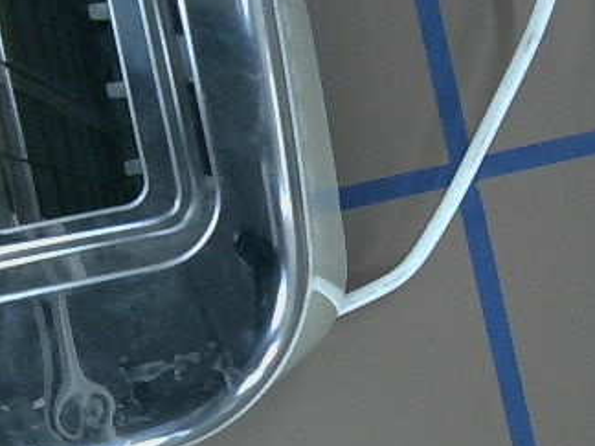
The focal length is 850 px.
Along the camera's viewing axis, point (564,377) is 14.0 inches out.
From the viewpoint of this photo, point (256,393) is 7.6 inches away.
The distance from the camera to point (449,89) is 14.4 inches.
